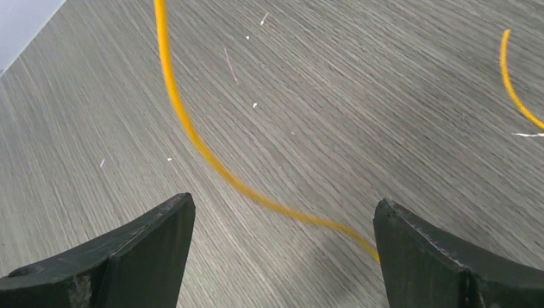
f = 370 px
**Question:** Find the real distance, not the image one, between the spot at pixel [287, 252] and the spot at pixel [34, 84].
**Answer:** Around 33.4 centimetres, point to point.

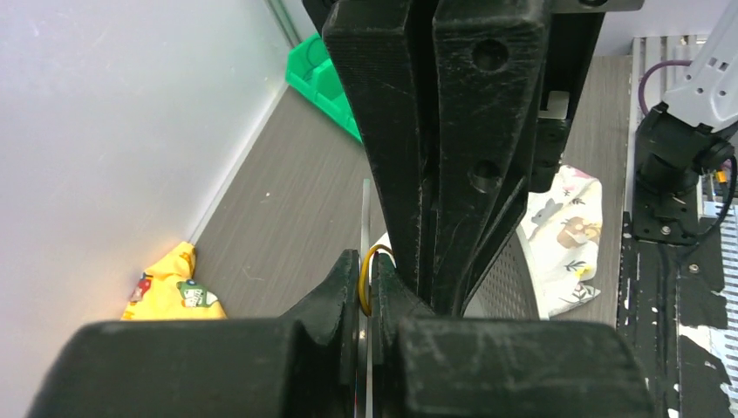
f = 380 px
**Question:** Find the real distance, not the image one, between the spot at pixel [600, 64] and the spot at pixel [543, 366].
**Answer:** Around 80.8 centimetres, point to point.

